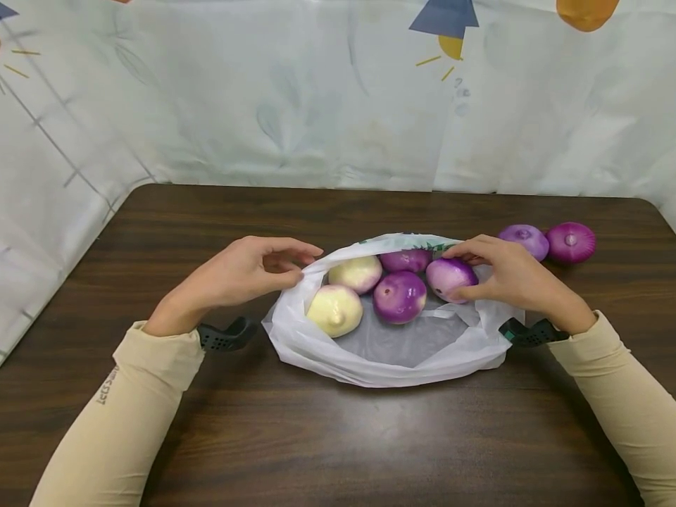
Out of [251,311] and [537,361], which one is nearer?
[537,361]

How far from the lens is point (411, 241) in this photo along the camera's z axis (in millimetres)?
429

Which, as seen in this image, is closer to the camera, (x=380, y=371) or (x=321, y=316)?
(x=380, y=371)

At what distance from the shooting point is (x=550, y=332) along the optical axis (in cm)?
33.5

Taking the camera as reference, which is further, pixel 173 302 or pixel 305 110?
pixel 305 110

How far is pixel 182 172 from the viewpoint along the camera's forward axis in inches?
25.66

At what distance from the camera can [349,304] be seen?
413 mm

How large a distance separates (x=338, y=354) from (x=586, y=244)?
416mm

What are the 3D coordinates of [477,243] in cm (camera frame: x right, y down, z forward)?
(17.4, -1.4, 38.6)

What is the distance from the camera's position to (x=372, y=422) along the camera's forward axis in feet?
1.242

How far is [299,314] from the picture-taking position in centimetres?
38.2

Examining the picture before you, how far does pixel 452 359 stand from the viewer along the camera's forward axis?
34.7 centimetres

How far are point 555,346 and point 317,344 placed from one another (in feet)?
0.866

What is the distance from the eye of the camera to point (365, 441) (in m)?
0.368

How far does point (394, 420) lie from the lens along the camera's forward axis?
0.377 metres

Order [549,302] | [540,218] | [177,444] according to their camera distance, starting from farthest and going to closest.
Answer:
[540,218]
[177,444]
[549,302]

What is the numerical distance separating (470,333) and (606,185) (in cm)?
47.7

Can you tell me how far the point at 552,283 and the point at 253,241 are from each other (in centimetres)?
33.0

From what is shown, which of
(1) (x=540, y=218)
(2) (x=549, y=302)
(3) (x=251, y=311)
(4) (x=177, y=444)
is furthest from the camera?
(1) (x=540, y=218)

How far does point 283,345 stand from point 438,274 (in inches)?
8.48

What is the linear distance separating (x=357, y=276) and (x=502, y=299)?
0.622ft

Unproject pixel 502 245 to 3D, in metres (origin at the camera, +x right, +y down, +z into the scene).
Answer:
(0.198, -0.010, 0.368)

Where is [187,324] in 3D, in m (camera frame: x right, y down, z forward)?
(-0.140, 0.075, 0.338)
